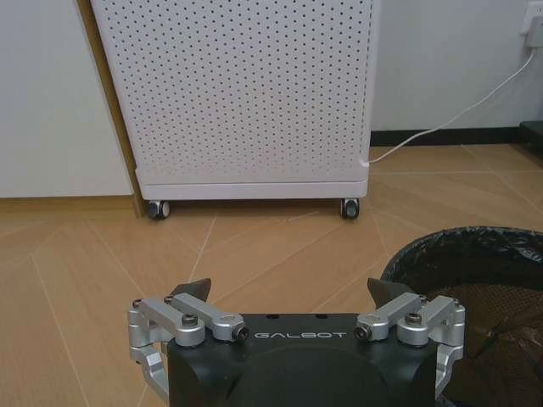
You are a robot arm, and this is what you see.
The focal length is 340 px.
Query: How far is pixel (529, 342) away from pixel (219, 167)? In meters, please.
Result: Roughly 0.610m in a straight line.
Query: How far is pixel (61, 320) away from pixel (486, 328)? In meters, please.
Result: Roughly 0.626m in a straight line.
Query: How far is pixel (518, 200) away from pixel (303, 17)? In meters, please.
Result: Roughly 0.696m in a straight line.
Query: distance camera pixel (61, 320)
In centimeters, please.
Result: Depth: 56.5cm.
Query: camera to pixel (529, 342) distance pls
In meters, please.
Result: The camera is 0.324m from pixel (529, 342).
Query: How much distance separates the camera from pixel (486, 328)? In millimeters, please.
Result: It's roughly 340mm from the lens.
